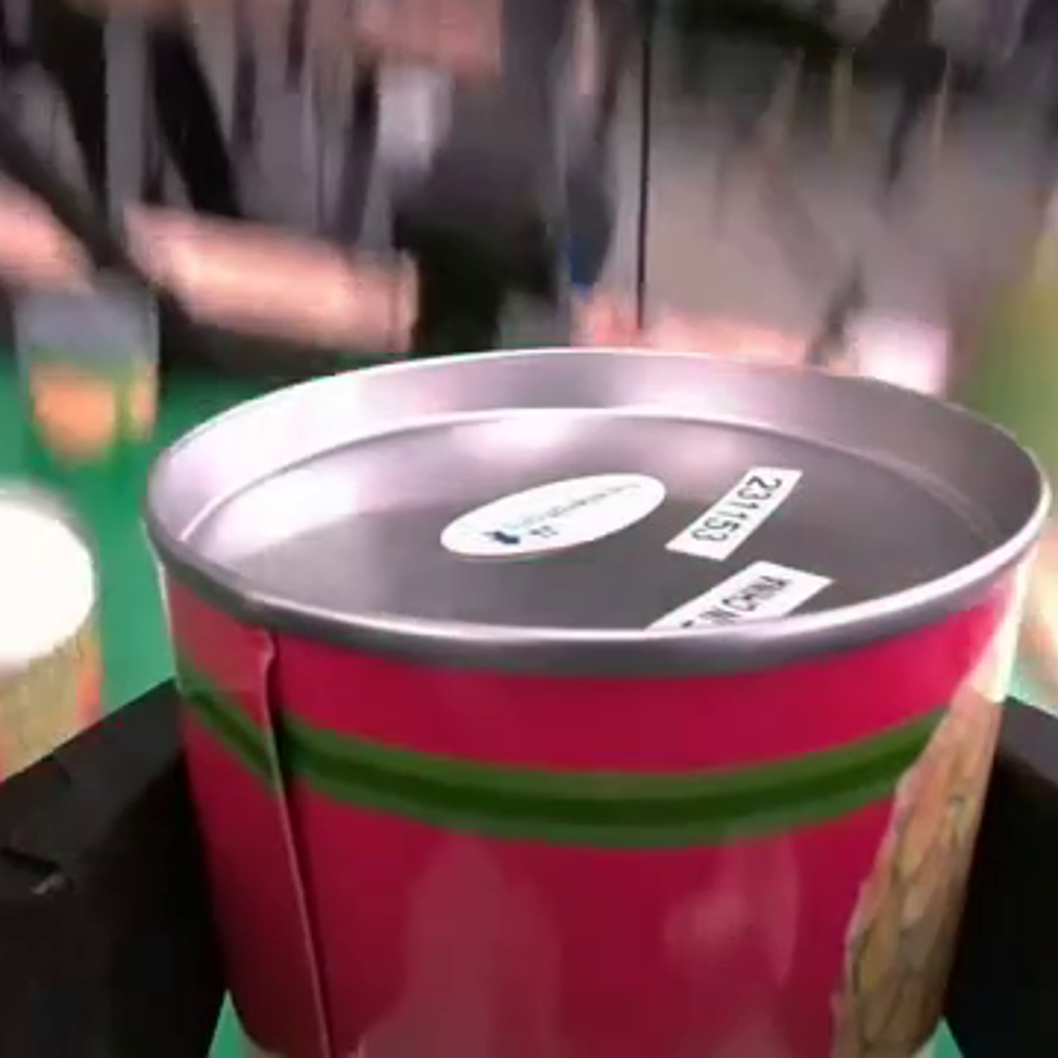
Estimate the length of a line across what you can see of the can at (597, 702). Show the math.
Physical span ≈ 5.7 cm
Opposite edges: (187, 705), (992, 700)
Span in the image = √((992 − 187)² + (705 − 700)²) = 805 px
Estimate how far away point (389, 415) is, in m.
0.107
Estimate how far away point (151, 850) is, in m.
0.071
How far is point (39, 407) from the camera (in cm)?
45.4
